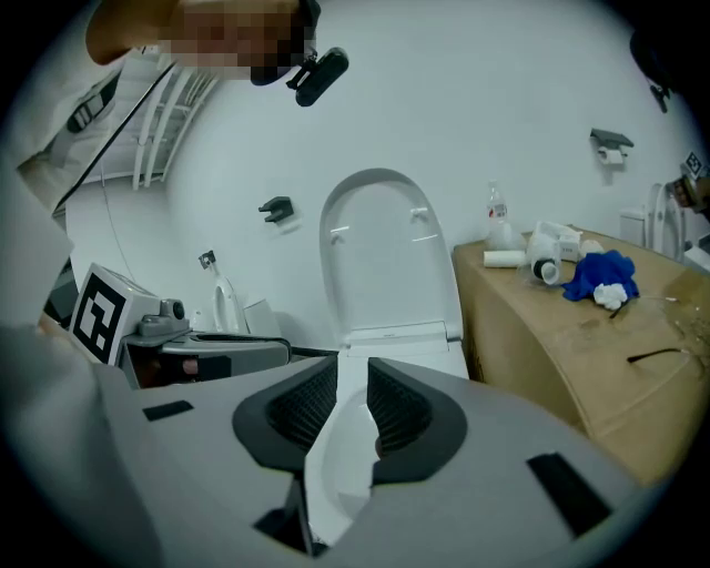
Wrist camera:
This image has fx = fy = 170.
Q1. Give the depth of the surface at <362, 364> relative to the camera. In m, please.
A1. The depth is 0.452 metres.

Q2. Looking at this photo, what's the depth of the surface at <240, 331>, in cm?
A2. It's 80.8 centimetres away.

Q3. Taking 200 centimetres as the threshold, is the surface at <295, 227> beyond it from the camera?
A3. no

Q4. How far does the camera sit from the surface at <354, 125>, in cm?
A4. It's about 58.9 centimetres away.

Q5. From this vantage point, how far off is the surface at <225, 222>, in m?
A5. Approximately 1.102 metres.

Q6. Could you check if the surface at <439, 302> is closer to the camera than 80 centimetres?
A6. yes

